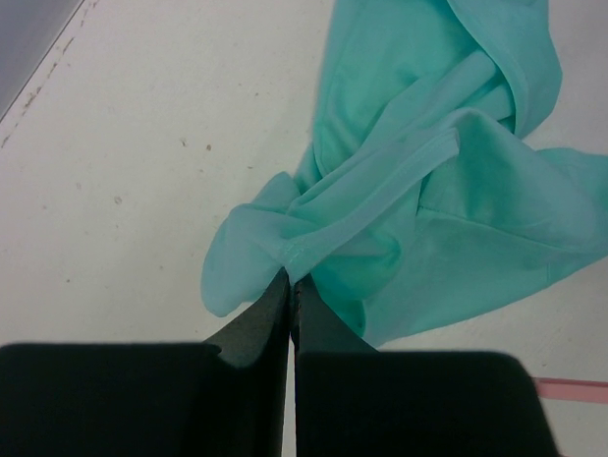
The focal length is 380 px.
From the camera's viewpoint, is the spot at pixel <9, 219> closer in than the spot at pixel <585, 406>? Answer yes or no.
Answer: No
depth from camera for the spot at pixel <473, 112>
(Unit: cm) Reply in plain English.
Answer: The camera is 30.7cm from the spot at pixel <473, 112>.
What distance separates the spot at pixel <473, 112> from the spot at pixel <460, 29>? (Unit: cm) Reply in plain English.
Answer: Somewhere around 9.2cm.
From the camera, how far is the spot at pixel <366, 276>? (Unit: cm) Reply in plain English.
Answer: The depth is 30.7cm.
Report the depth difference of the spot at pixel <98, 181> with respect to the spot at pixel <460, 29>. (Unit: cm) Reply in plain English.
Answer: It's 5.8cm deeper.
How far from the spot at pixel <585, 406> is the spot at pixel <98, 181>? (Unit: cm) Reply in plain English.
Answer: About 51.7cm.
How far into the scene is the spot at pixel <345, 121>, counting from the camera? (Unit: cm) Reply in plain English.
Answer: Looks like 35.9cm.
